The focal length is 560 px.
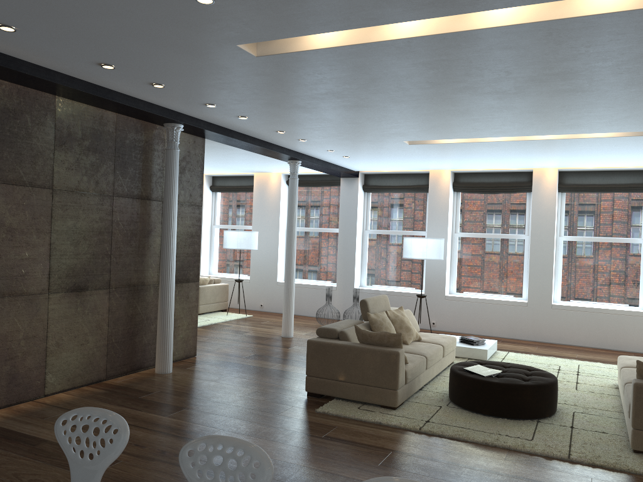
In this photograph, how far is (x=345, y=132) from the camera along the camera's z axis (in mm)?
7044

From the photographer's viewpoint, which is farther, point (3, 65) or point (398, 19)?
point (3, 65)

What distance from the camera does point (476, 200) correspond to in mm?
10513

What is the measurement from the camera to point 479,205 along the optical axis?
1049cm

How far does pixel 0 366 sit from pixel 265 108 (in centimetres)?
353

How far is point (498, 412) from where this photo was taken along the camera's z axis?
17.1 ft

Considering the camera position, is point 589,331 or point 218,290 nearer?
point 589,331

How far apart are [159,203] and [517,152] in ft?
16.4

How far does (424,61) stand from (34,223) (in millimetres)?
3782

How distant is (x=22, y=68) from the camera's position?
4.56 m

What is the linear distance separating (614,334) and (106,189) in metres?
8.07

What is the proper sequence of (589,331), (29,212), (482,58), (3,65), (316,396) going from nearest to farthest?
(482,58), (3,65), (29,212), (316,396), (589,331)

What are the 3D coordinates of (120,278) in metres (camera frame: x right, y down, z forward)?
(-2.23, 0.41, 6.16)

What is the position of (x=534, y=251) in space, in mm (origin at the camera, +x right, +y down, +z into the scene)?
(3714, 191, 9703)

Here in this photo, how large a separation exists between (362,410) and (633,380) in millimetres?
2339

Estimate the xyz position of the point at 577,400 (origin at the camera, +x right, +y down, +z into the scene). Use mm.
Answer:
(2742, 1706, 5967)

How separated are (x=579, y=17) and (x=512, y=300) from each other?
24.1 feet

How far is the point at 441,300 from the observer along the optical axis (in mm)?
10407

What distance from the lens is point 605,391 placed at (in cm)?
640

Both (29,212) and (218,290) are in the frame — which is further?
(218,290)

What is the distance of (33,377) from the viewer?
206 inches

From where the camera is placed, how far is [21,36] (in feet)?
13.1

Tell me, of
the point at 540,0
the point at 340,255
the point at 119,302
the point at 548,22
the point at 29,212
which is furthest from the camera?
the point at 340,255
